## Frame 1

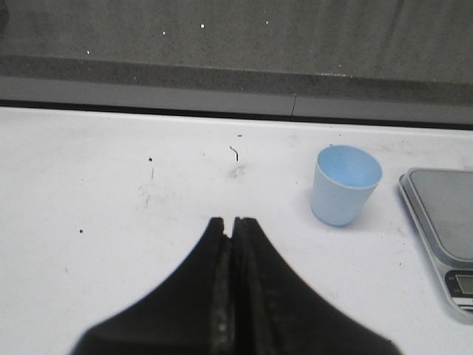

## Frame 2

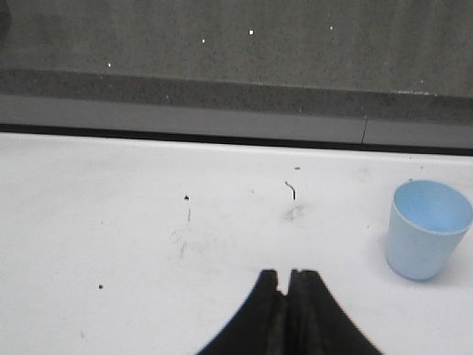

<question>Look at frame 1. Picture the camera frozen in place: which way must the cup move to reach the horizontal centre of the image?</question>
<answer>left</answer>
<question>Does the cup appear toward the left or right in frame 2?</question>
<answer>right</answer>
